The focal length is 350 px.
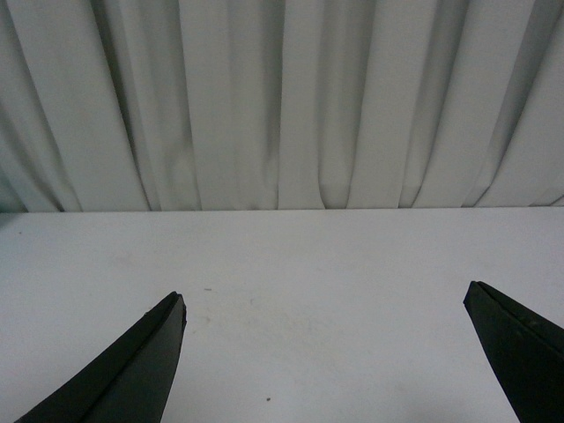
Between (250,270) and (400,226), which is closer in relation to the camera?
(250,270)

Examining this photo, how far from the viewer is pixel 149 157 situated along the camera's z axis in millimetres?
533

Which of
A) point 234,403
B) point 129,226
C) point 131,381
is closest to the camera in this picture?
point 131,381

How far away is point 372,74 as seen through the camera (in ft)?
1.533

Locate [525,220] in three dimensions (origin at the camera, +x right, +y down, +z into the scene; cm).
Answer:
(44.2, 0.9, 63.2)

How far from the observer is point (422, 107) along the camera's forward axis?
19.58 inches

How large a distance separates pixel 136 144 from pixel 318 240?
324 millimetres

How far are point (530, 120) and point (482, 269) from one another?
224 mm

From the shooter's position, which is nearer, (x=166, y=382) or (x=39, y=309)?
(x=166, y=382)

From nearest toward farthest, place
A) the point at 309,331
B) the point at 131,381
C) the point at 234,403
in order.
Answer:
the point at 131,381 → the point at 234,403 → the point at 309,331

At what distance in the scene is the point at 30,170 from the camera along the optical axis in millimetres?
552

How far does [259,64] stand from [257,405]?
39.8 centimetres

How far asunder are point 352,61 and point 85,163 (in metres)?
0.418

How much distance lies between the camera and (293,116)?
48.0 centimetres

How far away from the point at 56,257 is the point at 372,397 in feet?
1.640

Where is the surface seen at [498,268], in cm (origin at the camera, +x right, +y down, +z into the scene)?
(32.4, 7.9, 52.1)

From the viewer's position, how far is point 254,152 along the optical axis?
525mm

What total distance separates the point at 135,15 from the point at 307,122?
0.815 feet

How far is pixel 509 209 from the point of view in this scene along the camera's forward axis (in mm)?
656

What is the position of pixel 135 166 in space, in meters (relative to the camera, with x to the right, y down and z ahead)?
(-0.229, -0.076, 0.545)

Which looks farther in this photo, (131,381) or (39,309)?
(39,309)

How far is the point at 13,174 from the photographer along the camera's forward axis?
0.556 metres

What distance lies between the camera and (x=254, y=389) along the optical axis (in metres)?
0.355
